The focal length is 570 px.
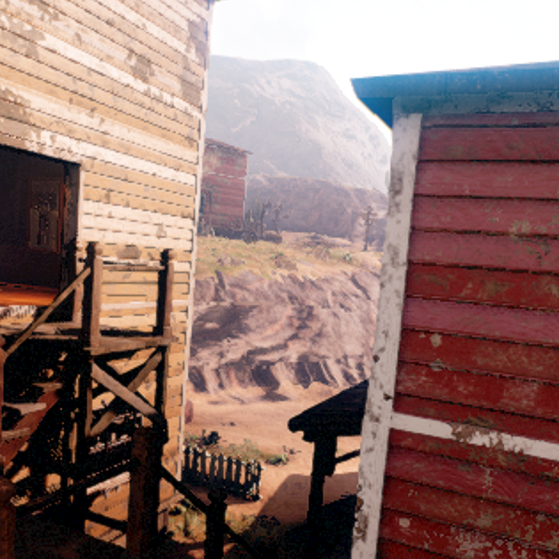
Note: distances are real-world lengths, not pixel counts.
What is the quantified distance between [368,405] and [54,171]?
37.7 feet

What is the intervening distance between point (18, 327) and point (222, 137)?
2811 inches

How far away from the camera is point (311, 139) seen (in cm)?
7561

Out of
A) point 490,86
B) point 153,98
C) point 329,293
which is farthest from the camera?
point 329,293

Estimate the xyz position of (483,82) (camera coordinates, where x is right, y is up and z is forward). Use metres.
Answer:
(1.16, 1.10, 3.23)

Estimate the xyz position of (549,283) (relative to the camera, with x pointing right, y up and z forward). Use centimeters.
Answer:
(159, -3, 328)

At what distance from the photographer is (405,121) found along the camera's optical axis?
3637 millimetres

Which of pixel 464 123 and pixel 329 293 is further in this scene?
pixel 329 293

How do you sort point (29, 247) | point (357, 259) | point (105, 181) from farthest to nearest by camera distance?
point (357, 259) > point (29, 247) > point (105, 181)

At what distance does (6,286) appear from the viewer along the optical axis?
12289 millimetres

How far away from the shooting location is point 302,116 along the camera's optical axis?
259 ft

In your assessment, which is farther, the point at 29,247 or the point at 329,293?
the point at 329,293

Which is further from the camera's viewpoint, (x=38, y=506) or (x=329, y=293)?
(x=329, y=293)

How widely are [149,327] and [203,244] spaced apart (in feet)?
81.0

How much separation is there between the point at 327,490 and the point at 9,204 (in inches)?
419

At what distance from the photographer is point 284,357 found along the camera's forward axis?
89.2 ft

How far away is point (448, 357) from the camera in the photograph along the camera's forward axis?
352 cm

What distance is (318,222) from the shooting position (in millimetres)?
60524

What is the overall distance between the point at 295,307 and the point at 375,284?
650 centimetres

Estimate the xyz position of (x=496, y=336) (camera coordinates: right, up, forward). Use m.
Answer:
(1.32, -0.35, 3.39)

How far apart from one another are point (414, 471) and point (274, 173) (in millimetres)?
69133

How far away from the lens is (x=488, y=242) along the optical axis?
343cm

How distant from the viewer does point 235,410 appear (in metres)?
22.1
